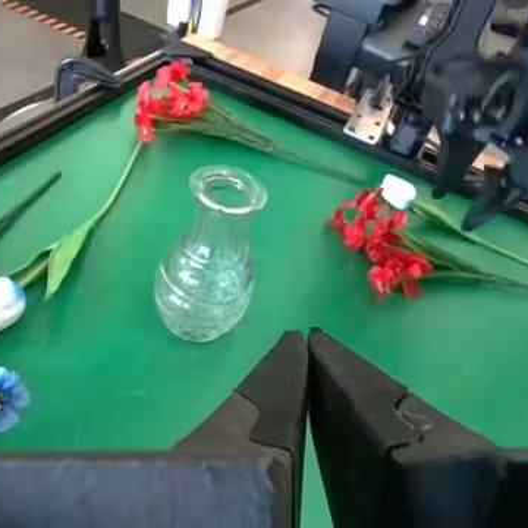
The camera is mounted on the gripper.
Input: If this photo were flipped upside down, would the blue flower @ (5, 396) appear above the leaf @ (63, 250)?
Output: yes
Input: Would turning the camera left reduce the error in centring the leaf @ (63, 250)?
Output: yes
